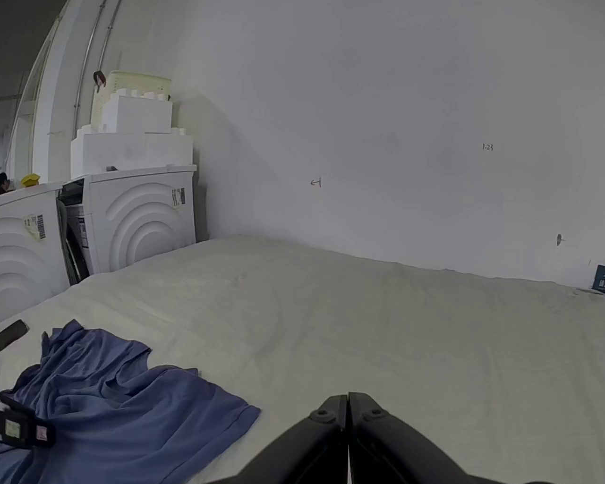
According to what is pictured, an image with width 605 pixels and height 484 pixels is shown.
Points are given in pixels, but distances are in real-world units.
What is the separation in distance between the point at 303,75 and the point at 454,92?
602 millimetres

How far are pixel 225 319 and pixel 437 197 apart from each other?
798mm

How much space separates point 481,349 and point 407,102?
86.0cm

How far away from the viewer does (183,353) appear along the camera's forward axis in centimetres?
39.8

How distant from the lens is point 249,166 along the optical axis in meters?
1.218

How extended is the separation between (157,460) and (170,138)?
1.249m

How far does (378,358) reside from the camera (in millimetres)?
384

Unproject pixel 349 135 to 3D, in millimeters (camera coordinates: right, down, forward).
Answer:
(166, -414, 985)

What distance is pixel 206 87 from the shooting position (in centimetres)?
126.1

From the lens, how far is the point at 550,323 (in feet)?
1.393

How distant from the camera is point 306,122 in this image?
3.462ft

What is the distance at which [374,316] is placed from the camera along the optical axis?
1.696 ft

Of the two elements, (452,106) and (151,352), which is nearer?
(151,352)

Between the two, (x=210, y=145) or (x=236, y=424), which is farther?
(x=210, y=145)

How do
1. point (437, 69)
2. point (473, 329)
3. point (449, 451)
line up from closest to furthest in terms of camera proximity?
point (449, 451) < point (473, 329) < point (437, 69)

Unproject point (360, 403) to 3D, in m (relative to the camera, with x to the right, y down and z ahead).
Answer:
(0.019, 0.059, 0.085)

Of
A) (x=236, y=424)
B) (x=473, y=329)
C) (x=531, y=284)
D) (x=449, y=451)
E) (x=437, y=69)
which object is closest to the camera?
(x=449, y=451)

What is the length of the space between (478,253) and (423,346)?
2.043 ft

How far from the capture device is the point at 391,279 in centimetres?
73.5

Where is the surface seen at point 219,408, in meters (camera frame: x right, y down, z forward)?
(-0.115, 0.203, 0.290)

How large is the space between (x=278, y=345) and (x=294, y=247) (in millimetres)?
650

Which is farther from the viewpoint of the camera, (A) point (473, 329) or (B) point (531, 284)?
(B) point (531, 284)

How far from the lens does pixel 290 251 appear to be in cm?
100.5
